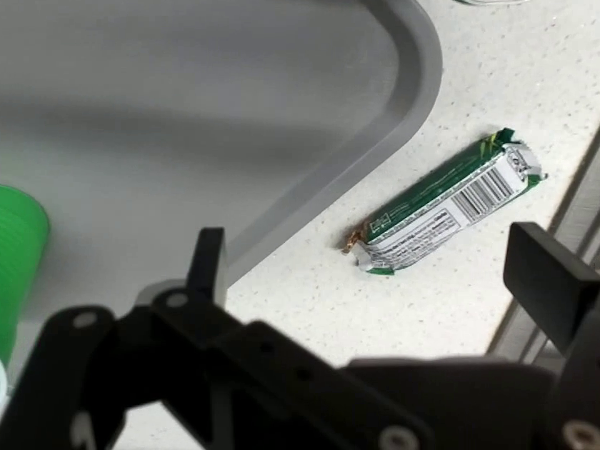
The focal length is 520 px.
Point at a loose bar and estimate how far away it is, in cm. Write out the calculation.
Pixel: (446, 203)
Edge pixels: (355, 259), (529, 148)
Size in pixels = √((529 − 355)² + (259 − 148)²) = 206 px
Actual size ≈ 13.3 cm
Distance = focal length × actual size / size in pixels = 520 × 13.3 / 206 = 33.6 cm
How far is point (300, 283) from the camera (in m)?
0.39
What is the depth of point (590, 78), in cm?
30.9
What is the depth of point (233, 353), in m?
0.09
